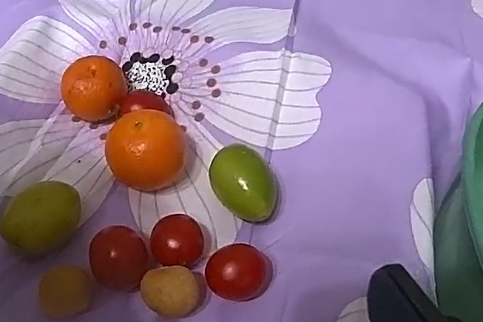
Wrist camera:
### If the photo were cut vertically halfway between the orange @ (x=146, y=141) and the green fruit @ (x=240, y=178), would the orange @ (x=146, y=141) be on the right or left piece?
[A] left [B] right
A

### From which side of the photo should a sideways-moving cover start so that the green fruit @ (x=240, y=178) stays visible longer than the orange @ (x=146, y=141), right or left?
[A] right [B] left
B

